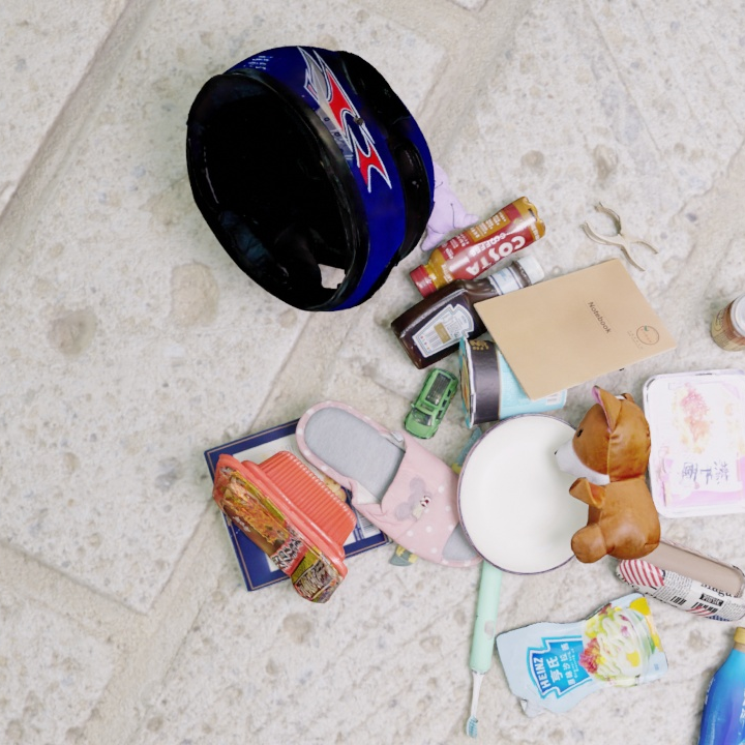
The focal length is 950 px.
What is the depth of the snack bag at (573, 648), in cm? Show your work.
Opposite edges: (506, 681), (656, 631)
True span ≈ 19.0 cm
Span in pixels = sqrt((656 - 506)^2 + (681 - 631)^2) = 158 px
Depth = focal length * true span / span in pixels = 950 * 19.0 / 158 = 114.2 cm
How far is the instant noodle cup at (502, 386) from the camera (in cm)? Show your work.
Opposite edges: (461, 390), (567, 391)
True span ≈ 12.8 cm
Span in pixels = sqrt((567 - 461)^2 + (391 - 390)^2) = 106 px
Depth = focal length * true span / span in pixels = 950 * 12.8 / 106 = 114.7 cm
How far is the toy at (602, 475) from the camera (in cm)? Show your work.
Opposite edges: (597, 386), (617, 559)
True span ≈ 20.2 cm
Span in pixels = sqrt((617 - 597)^2 + (559 - 386)^2) = 174 px
Depth = focal length * true span / span in pixels = 950 * 20.2 / 174 = 110.3 cm
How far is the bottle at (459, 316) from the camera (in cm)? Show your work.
Opposite edges: (403, 347), (538, 262)
True span ≈ 19.6 cm
Span in pixels = sqrt((538 - 403)^2 + (347 - 262)^2) = 160 px
Depth = focal length * true span / span in pixels = 950 * 19.6 / 160 = 116.4 cm
